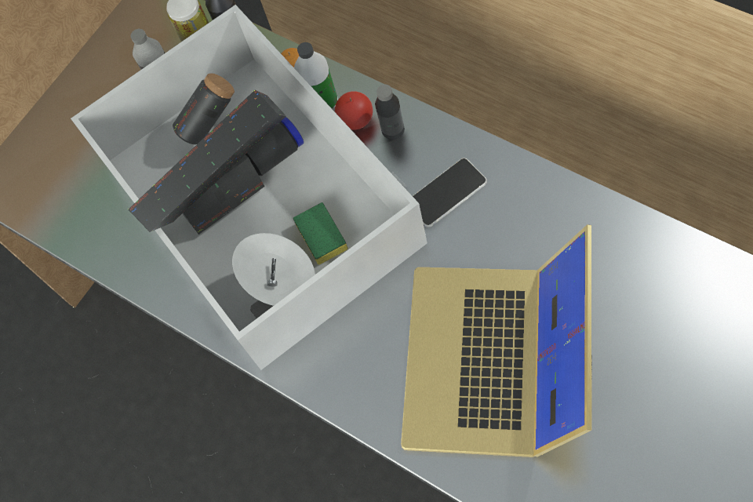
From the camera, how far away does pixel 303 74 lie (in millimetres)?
1981

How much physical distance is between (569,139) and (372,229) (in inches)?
30.42

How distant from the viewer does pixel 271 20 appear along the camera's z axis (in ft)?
9.57

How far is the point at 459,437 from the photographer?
5.839 feet

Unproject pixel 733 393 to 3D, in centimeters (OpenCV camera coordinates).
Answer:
(62.2, 24.8, 175.9)

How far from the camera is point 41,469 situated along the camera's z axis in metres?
2.54

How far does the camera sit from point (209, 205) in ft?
6.50

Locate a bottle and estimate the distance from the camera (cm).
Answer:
[316,73], 197.9 cm

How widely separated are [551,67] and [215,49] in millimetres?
762

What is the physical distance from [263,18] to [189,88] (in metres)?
0.98

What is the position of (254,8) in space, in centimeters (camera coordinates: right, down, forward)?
(-36.9, -73.5, 305.6)

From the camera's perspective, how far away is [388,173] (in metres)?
1.84

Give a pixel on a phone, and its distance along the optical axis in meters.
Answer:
[449,190], 1.987 meters

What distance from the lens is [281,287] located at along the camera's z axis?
6.129 feet

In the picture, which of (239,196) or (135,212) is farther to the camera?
(239,196)

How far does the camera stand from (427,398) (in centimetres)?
181.7

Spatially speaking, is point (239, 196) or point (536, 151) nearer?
point (239, 196)

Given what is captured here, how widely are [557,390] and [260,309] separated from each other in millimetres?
563

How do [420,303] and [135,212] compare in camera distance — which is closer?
[135,212]
